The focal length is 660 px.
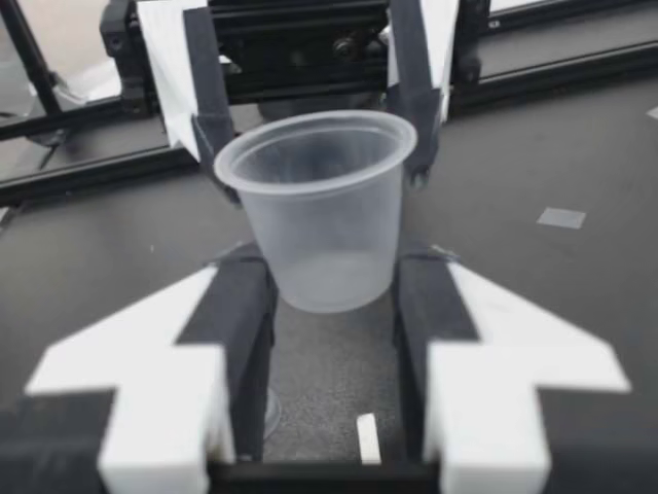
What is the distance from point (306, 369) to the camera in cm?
37.8

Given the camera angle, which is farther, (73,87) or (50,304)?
(73,87)

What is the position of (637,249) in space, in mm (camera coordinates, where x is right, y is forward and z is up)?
(191, 401, 4)

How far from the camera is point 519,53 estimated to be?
689 millimetres

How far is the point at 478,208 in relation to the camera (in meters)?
0.472

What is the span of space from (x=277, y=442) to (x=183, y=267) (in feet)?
0.629

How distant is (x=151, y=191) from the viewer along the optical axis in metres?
0.609

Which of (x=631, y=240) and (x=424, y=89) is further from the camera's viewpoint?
(x=631, y=240)

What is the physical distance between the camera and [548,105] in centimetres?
58.5

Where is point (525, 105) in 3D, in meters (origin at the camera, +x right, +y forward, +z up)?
(0.181, 0.594, 0.137)

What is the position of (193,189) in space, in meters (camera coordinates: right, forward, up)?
(-0.120, 0.592, 0.060)

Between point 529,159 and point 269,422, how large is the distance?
29.9 centimetres

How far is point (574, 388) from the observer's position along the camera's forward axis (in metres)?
0.064

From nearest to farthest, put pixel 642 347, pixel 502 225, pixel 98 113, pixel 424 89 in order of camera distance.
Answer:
pixel 424 89, pixel 642 347, pixel 502 225, pixel 98 113

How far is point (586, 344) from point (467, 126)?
1.753ft

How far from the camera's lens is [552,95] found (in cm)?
60.1

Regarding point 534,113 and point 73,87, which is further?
point 73,87

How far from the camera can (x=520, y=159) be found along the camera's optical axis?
516mm

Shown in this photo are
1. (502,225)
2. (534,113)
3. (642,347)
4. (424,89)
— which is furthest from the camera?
(534,113)

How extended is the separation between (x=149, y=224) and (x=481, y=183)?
0.903 ft

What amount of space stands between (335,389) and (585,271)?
16.8cm

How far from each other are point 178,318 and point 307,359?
1.010 ft

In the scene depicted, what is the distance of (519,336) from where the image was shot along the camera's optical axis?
2.91 inches
